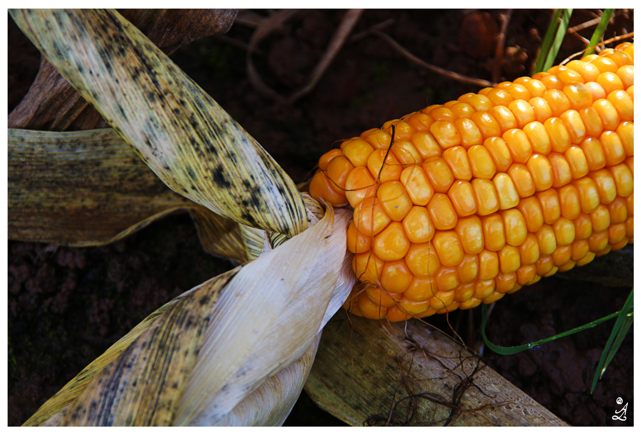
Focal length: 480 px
Quick one: depth of the corn cob located at column 489, row 189?
Approximately 0.125 meters.
Need depth of the corn husk located at column 218, row 345 from the camera.
Approximately 0.116 meters.
I'd like the distance from the camera to the spot at pixel column 493, row 203.
Approximately 0.125 meters.
How far does the spot at pixel column 208, row 168 lie from the point of view of this shot?
Approximately 0.119 meters.
From where this photo was taken, how far away is the spot at pixel column 469, row 220?
Approximately 0.126 meters.
How far is the corn husk located at column 218, row 345 to the corn cob located at column 489, row 189?
Approximately 0.078 meters.
Need depth of the spot at pixel column 98, row 54 from the camera.
Approximately 0.114 meters.
